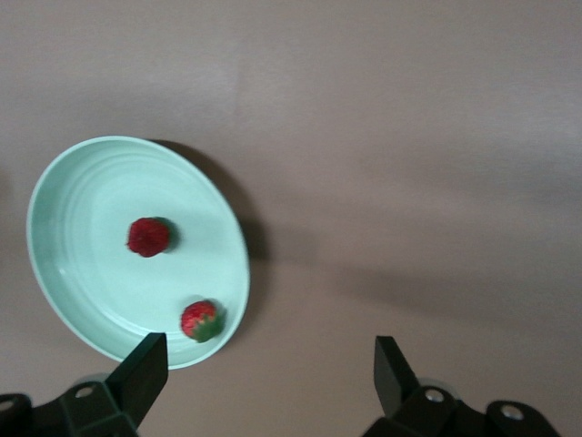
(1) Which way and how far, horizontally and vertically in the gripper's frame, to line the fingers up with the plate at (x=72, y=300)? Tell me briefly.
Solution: Go 192 mm left and 23 mm down.
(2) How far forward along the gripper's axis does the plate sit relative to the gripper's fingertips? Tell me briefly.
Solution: 153 mm ahead.
